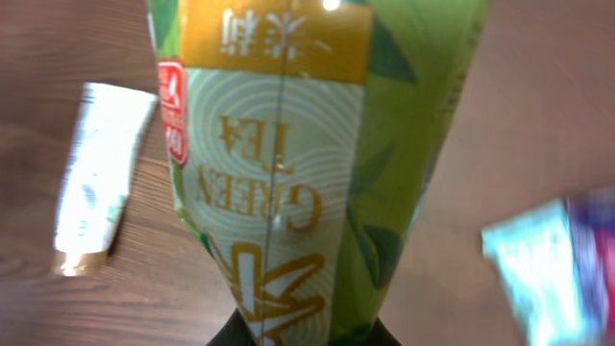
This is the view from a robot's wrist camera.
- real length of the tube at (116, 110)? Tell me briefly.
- The actual length of the tube at (116, 110) is close to 21.0 centimeters.
